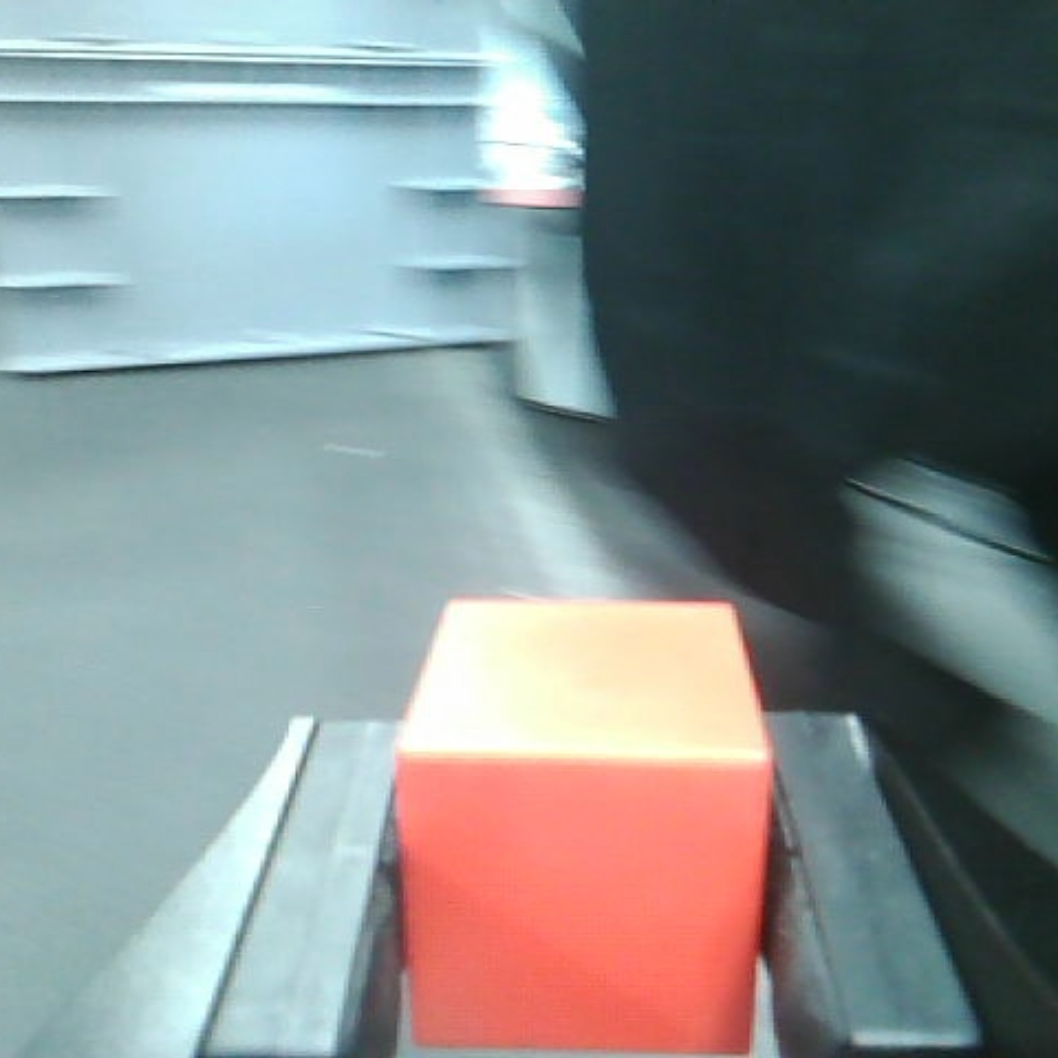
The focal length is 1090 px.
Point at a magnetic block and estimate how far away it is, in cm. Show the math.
Location: (583, 754)
Opposite edges: (400, 827), (768, 827)
Size in the image = 768 - 400 = 368 px
Real size ≈ 3.1 cm
Depth = focal length · real size / size in the image = 1090 · 3.1 / 368 = 9.2 cm
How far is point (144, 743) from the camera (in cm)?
47.5
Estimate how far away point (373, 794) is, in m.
0.092
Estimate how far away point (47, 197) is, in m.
0.777
